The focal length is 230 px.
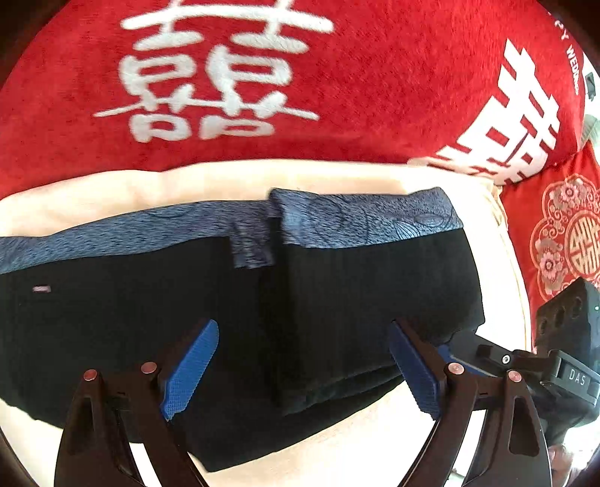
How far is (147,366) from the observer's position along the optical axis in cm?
6.7

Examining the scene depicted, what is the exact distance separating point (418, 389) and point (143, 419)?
10.0 centimetres

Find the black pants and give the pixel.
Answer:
(149,318)

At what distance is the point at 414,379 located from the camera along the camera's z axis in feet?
0.259

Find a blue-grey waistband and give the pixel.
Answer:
[368, 217]

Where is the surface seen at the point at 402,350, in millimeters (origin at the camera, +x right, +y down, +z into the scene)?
(48, 47, 95)

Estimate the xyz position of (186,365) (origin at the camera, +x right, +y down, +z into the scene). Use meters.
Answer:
(-0.047, 0.047, 0.078)

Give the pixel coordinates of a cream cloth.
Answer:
[112,191]

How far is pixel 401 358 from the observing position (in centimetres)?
9.4

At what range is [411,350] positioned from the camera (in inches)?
3.37

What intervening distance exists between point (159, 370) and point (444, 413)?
101 millimetres

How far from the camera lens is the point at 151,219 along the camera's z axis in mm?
174

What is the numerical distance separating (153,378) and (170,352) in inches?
0.70

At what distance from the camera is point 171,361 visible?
2.89 inches

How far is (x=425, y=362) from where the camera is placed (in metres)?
0.074

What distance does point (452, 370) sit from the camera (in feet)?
0.215
